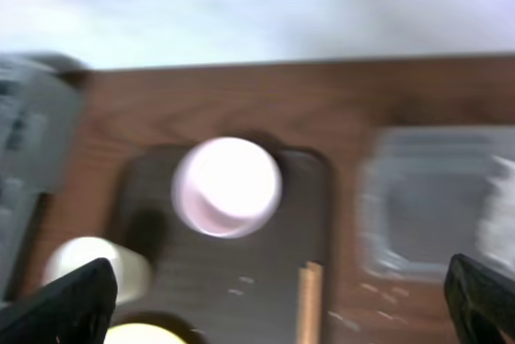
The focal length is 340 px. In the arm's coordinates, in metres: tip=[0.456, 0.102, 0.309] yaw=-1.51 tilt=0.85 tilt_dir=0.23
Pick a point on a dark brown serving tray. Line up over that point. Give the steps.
Dark brown serving tray: at (222, 294)
Where the gripper would land: (326, 302)
Gap right in the picture: about -0.123 m
Gap up in the picture: about 0.007 m
Picture right, in the arm's axes = (cos(yaw), sin(yaw)) = (cos(-1.51), sin(-1.51)) = (0.061, -0.998)
Picture up, in the arm's axes = (-sin(yaw), cos(yaw)) = (0.998, 0.061)
Move = gap right * picture right + gap up * picture up = -0.123 * (0.061, -0.998) + 0.007 * (0.998, 0.061) = (-0.001, 0.123) m
Target = tip + move = (0.456, 0.102) + (-0.001, 0.123) = (0.455, 0.225) m
Distance to move = sqrt((-0.001)^2 + 0.123^2) = 0.123 m
Lined up to begin with (within 0.02 m)? 0.123 >= 0.02, so no
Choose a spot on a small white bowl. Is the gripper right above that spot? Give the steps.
Small white bowl: at (227, 177)
Where the gripper would land: (326, 302)
Gap right in the picture: about -0.119 m
Gap up in the picture: about 0.151 m
Picture right, in the arm's axes = (cos(yaw), sin(yaw)) = (cos(-1.51), sin(-1.51)) = (0.061, -0.998)
Picture up, in the arm's axes = (-sin(yaw), cos(yaw)) = (0.998, 0.061)
Move = gap right * picture right + gap up * picture up = -0.119 * (0.061, -0.998) + 0.151 * (0.998, 0.061) = (0.143, 0.128) m
Target = tip + move = (0.456, 0.102) + (0.143, 0.128) = (0.599, 0.230) m
Distance to move = sqrt(0.143^2 + 0.128^2) = 0.192 m
Lined up (within 0.02 m)? 0.192 >= 0.02, so no
